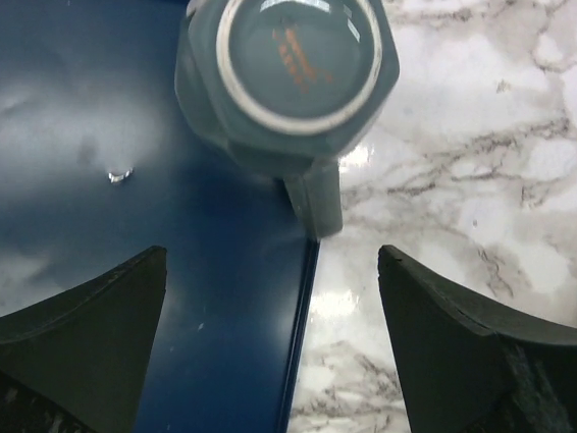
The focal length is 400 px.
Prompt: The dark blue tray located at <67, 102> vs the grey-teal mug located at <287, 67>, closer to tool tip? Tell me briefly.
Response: It's the grey-teal mug.

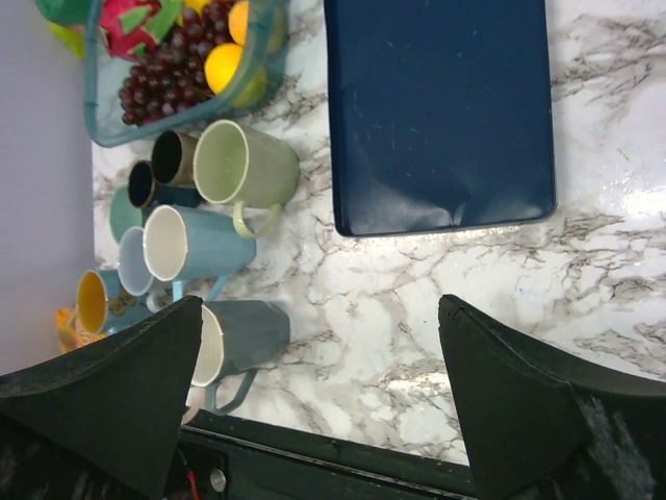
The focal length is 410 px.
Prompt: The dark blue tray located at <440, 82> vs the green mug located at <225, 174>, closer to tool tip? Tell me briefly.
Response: It's the dark blue tray.

